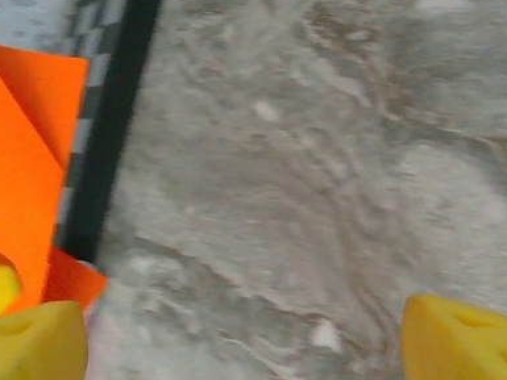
Along the gripper's pointing direction, would the orange paper at <7, 101> lie beyond a 33 cm advance? (yes/no)

No.

